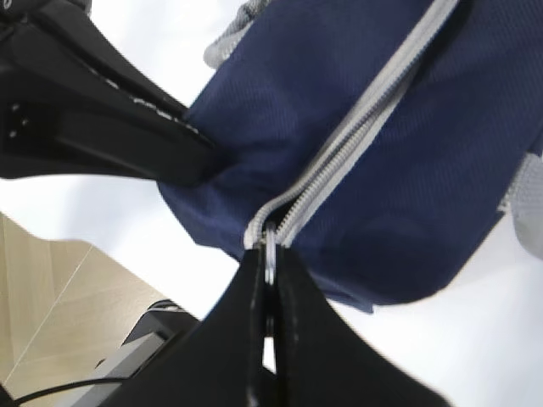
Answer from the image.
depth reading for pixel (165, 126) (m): 0.14
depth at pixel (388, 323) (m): 0.33
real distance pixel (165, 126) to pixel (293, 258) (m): 0.07
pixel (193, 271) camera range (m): 0.37
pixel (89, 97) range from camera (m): 0.13
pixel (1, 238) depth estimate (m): 1.27
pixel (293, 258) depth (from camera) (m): 0.11
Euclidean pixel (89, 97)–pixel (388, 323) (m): 0.28
